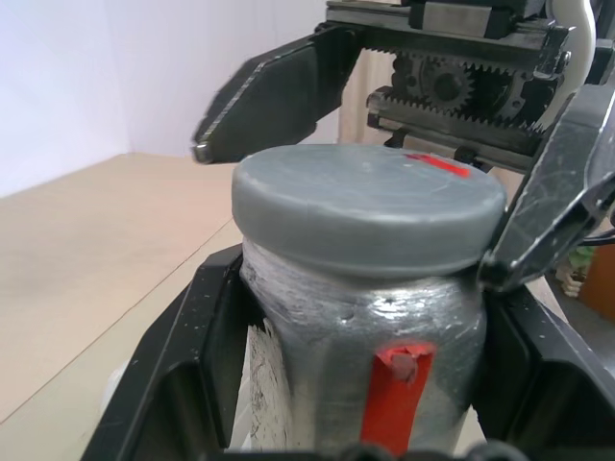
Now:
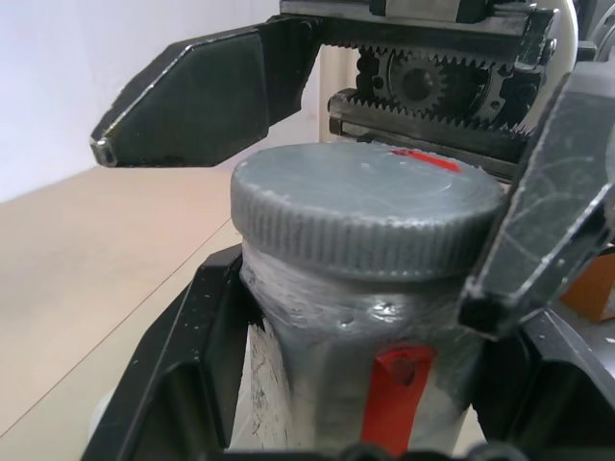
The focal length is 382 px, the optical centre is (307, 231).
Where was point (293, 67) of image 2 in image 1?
[338, 69]
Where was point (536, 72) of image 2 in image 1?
[552, 79]
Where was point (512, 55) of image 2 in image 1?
[532, 65]
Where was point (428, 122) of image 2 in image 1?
[456, 120]
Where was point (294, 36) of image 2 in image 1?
[340, 41]
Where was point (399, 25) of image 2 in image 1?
[433, 34]
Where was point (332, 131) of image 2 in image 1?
[369, 124]
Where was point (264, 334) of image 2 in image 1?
on the gripper
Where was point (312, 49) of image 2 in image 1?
[354, 53]
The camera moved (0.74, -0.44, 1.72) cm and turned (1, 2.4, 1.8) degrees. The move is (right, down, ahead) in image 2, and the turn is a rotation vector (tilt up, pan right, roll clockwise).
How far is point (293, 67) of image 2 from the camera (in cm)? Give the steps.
In image 1: (338, 69)
Lens distortion: small
Corrected for the turn = (338, 69) rotated by (-1, -2.4, -1.8) degrees = (317, 77)
Shift in x = 317 − 293 = 24 px
Pixels from centre = 317 − 307 = 10 px
Depth = (focal length × move right − pixels from centre × move ahead) ÷ shift = (382 × 0.74 − 10 × 1.72) ÷ 24 = (282.68 − 17.2) ÷ 24 = 265.48 ÷ 24 = 11.1 cm
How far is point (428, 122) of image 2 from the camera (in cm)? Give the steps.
In image 1: (456, 120)
Lens distortion: small
Corrected for the turn = (456, 120) rotated by (-1, -2.4, -1.8) degrees = (434, 125)
Shift in x = 434 − 428 = 6 px, too small to triangulate
Depth ≈ 10.9 cm
